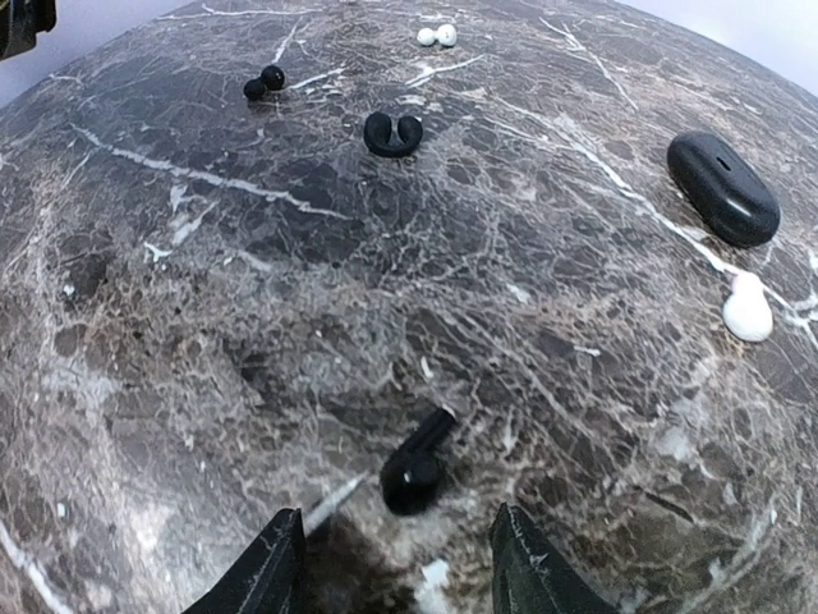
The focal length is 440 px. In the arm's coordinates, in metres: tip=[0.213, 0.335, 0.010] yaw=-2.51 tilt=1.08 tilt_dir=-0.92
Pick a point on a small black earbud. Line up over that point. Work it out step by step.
Small black earbud: at (413, 473)
Spot straight below the gripper: (399, 533)
Gap right in the image ≈ 0.004 m
Gap up in the image ≈ 0.013 m
Image right, in the arm's axes = (cos(yaw), sin(yaw)) = (cos(-2.51), sin(-2.51)) = (-0.807, -0.590)
Image up, in the arm's axes = (-sin(yaw), cos(yaw)) = (0.590, -0.807)
Move = gap right × image right + gap up × image up = 0.004 × (-0.807, -0.590) + 0.013 × (0.590, -0.807) = (0.004, -0.013) m
Target = tip + move = (0.213, 0.335) + (0.004, -0.013) = (0.217, 0.322) m
Length of the move = √(0.004² + (-0.013)²) = 0.014 m
Already lined up (within 0.02 m)? 0.014 < 0.02, so yes
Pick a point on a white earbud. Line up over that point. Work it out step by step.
White earbud: at (745, 312)
Spot straight below the gripper: (399, 533)
Gap right in the image ≈ 0.120 m
Gap up in the image ≈ 0.056 m
Image right, in the arm's axes = (cos(yaw), sin(yaw)) = (cos(-2.51), sin(-2.51)) = (-0.807, -0.590)
Image up, in the arm's axes = (-sin(yaw), cos(yaw)) = (0.590, -0.807)
Move = gap right × image right + gap up × image up = 0.120 × (-0.807, -0.590) + 0.056 × (0.590, -0.807) = (-0.064, -0.116) m
Target = tip + move = (0.213, 0.335) + (-0.064, -0.116) = (0.149, 0.219) m
Length of the move = √((-0.064)² + (-0.116)²) = 0.132 m
Already lined up (within 0.02 m)? 0.132 ≥ 0.02, so no
